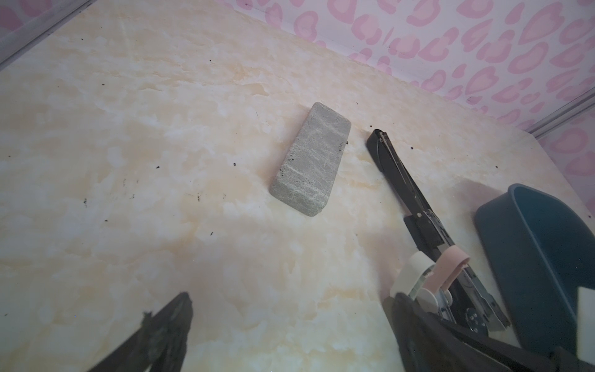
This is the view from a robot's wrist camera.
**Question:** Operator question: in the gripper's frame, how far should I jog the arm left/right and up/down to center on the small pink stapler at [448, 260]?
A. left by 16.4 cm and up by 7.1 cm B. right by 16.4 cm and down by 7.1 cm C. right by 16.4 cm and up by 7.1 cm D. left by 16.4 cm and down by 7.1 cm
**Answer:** B.

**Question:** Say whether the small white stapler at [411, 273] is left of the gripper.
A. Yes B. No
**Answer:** B.

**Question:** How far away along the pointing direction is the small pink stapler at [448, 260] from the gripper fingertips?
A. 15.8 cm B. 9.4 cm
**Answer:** B.

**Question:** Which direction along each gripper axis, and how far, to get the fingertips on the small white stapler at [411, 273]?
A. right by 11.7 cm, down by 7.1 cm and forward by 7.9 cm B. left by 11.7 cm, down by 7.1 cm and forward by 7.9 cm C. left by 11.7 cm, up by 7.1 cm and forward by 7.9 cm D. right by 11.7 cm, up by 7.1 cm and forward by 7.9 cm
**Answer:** A.

